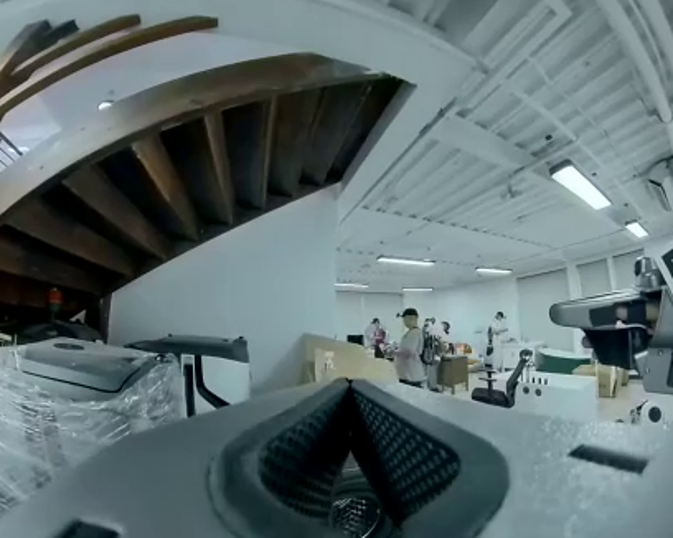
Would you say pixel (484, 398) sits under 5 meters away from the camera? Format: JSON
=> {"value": true}
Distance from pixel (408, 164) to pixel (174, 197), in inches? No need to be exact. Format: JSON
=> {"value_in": 72}
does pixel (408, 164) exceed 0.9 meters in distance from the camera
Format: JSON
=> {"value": true}
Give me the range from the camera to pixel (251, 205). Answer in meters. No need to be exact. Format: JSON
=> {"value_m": 1.82}
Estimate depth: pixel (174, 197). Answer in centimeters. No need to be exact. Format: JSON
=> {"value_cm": 112}
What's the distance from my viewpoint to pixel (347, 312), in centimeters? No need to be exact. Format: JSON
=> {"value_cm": 580}
